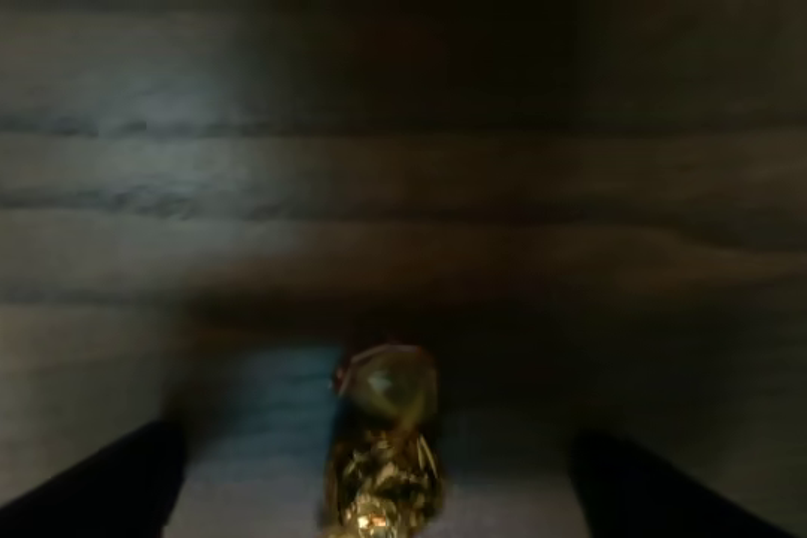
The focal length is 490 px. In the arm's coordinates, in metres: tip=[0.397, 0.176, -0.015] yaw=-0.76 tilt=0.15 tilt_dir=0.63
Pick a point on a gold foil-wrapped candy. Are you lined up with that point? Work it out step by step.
Gold foil-wrapped candy: at (383, 478)
Going straight down, the gripper lands at: (384, 423)
Offset right in the image ~ 0.000 m
Offset up in the image ~ -0.001 m
Image right, in the arm's axes = (cos(yaw), sin(yaw)) = (cos(-0.76), sin(-0.76)) = (0.725, -0.689)
Image up, in the arm's axes = (-sin(yaw), cos(yaw)) = (0.689, 0.725)
Move = offset right * image right + offset up * image up = 0.000 * (0.725, -0.689) + (-0.001) * (0.689, 0.725) = (-0.001, -0.001) m
Goal = tip + move = (0.397, 0.176) + (-0.001, -0.001) = (0.396, 0.175) m
Length of the move = sqrt((-0.001)**2 + (-0.001)**2) = 0.001 m
Lined up (within 0.02 m)? 0.001 < 0.02, so yes
